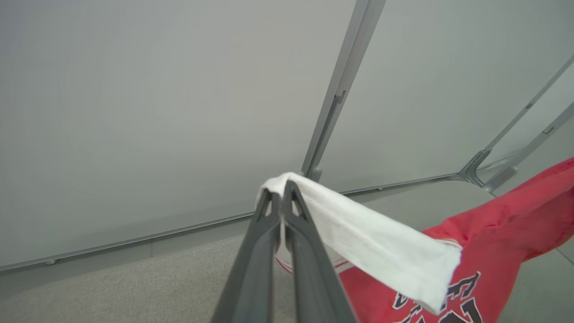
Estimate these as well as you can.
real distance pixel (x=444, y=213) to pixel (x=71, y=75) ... 741 millimeters
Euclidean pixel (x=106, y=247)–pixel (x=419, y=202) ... 733 millimeters
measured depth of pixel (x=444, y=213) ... 541 millimeters
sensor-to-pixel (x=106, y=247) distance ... 440 millimeters
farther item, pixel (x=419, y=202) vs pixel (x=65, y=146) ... pixel (x=419, y=202)
